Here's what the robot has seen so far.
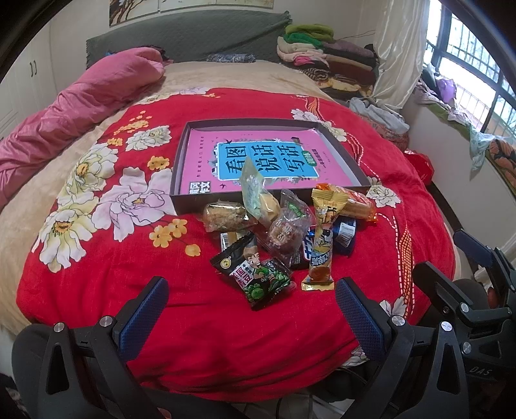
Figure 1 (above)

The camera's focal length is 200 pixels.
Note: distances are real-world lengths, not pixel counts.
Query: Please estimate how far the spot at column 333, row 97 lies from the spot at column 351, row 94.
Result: About 19.4 centimeters apart.
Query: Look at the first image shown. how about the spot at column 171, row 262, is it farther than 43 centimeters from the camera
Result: no
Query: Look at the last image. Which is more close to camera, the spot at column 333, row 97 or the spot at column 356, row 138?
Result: It's the spot at column 356, row 138.
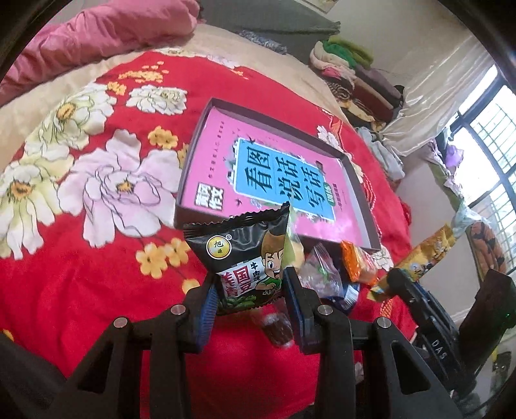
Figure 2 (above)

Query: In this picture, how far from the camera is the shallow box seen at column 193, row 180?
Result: It's roughly 22.0 centimeters from the lens.
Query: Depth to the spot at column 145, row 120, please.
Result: The camera is 21.5 centimeters from the spot at column 145, row 120.
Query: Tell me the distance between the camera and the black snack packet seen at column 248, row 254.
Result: Roughly 8.9 centimeters from the viewpoint.
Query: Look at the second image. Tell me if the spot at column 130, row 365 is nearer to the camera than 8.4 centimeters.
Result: yes
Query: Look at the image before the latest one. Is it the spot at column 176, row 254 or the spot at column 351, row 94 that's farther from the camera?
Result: The spot at column 351, row 94, by depth.
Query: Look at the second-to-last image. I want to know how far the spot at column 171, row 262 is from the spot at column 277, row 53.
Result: Somewhere around 214.6 centimeters.
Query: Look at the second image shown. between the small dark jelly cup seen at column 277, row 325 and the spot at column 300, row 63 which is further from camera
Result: The farther one is the spot at column 300, row 63.
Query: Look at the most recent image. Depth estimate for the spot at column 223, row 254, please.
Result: Looks like 8.6 centimeters.
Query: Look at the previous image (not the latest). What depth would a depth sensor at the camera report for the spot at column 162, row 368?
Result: It's about 14.7 centimeters away.
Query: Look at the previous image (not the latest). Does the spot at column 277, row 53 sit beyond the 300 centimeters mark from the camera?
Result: no
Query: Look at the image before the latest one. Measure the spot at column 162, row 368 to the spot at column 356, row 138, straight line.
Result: About 59.1 centimeters.
